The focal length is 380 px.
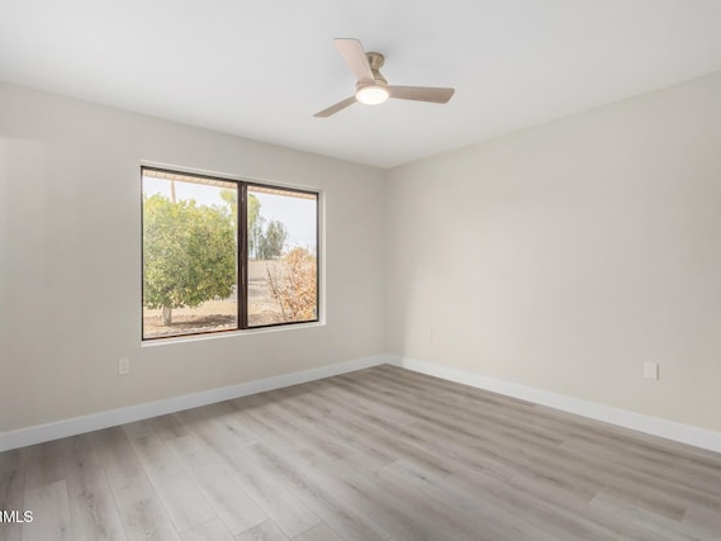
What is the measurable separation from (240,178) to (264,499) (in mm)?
2784

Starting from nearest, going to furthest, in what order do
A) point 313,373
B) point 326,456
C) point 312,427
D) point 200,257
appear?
point 326,456 → point 312,427 → point 200,257 → point 313,373

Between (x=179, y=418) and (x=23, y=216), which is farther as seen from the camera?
(x=179, y=418)

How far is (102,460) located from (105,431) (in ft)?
1.65

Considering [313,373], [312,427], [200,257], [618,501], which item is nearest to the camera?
[618,501]

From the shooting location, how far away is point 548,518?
1907mm

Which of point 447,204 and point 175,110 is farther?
point 447,204

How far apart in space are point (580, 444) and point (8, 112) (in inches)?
179

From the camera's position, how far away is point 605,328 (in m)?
3.12

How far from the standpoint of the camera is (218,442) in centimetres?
267

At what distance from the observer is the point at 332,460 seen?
2456 mm

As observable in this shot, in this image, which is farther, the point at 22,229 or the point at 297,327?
the point at 297,327

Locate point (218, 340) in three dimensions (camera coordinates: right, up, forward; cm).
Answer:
(-132, -64, 352)

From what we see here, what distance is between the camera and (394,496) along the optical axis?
209 cm

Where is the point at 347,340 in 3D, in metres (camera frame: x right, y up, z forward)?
(-0.16, -0.83, 4.55)

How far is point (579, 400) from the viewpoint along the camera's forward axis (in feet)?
10.7

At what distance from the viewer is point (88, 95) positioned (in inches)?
108

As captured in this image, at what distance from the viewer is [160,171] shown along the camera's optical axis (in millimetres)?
3288

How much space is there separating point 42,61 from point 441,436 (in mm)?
3614

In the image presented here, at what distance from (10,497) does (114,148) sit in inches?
93.4

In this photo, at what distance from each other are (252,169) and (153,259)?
126 centimetres

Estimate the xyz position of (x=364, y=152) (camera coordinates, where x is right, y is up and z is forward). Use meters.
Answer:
(0.03, 1.30, 4.24)

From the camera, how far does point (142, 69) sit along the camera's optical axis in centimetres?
243
